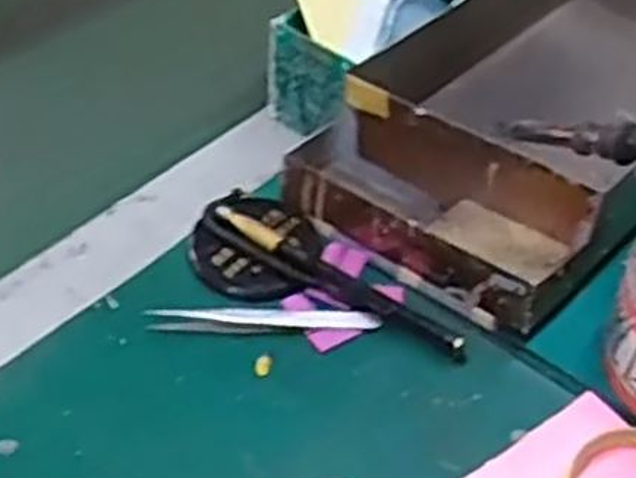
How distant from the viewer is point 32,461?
42.9 cm

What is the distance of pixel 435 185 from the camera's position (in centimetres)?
53.4

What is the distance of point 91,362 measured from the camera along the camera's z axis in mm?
472

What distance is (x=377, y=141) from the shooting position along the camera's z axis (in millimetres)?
542

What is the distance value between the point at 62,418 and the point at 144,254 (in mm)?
107

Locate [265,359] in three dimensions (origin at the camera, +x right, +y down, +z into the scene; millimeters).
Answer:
(-25, 58, 472)

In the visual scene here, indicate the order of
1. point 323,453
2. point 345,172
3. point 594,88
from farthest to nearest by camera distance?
point 594,88 > point 345,172 > point 323,453

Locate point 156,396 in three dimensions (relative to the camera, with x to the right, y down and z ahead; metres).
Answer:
(-0.076, 0.074, 0.460)

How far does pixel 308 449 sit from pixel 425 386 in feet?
0.229

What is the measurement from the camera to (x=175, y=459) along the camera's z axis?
0.432m

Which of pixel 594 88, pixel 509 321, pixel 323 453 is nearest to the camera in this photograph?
pixel 323 453

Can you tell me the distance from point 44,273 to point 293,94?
183mm

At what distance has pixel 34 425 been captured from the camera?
44.3cm

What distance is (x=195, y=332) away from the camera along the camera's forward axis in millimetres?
487

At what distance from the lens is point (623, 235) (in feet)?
1.747

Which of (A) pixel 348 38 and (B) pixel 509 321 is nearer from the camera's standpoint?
(B) pixel 509 321

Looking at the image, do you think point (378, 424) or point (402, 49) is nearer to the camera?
point (378, 424)

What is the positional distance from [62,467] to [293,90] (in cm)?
26.9

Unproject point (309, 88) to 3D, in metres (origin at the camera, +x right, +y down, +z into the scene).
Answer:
(-0.004, -0.086, 0.584)

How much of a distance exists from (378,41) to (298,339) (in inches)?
8.60

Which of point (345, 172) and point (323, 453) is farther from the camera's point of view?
point (345, 172)

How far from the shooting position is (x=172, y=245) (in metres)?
0.523

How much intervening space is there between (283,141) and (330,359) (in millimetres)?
176
